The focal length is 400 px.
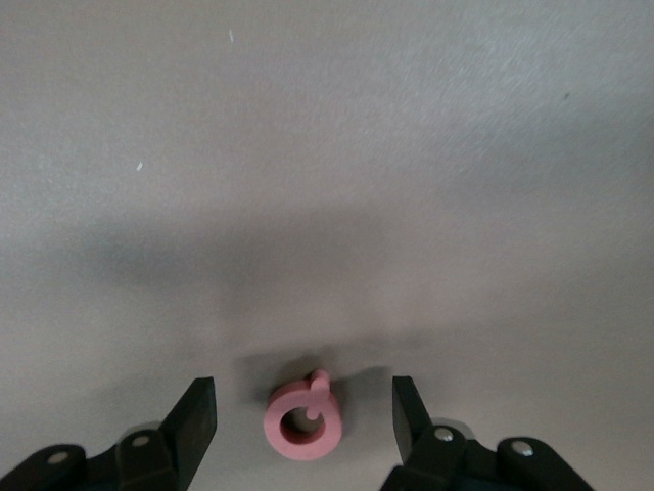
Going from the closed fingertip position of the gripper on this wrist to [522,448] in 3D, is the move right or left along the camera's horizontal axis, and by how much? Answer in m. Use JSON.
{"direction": "right", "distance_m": 0.060}

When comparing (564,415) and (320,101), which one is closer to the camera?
(320,101)

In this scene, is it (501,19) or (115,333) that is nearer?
(501,19)

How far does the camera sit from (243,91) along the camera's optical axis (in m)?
0.15

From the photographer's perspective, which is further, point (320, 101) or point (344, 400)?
point (344, 400)

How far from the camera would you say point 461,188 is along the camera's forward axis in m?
0.15

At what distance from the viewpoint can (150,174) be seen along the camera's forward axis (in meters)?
0.15

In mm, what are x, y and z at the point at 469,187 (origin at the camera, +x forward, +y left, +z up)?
(150, -53, 23)

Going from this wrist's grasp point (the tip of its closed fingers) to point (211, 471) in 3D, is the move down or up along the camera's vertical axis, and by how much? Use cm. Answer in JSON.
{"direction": "down", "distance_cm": 4.1}

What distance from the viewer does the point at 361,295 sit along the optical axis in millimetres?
159

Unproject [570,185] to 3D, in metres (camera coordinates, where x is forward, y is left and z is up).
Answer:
(0.149, -0.092, 0.023)

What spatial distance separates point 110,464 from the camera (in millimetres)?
106

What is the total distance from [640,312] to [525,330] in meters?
0.05

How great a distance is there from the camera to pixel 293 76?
0.14 m

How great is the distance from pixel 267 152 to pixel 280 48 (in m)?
0.04

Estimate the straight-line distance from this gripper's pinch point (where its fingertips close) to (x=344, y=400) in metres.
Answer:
0.02

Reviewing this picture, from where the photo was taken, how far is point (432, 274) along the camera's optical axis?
157 mm

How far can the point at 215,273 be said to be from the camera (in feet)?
0.52

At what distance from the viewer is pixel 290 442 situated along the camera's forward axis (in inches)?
6.43

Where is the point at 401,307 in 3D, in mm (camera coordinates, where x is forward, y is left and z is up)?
(160, -29, -24)

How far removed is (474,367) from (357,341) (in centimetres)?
5.1

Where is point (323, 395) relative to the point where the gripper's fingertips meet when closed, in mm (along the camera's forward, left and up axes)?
(-5, -8, 0)

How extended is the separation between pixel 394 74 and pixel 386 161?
0.102 feet

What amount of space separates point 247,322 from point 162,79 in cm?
9.9
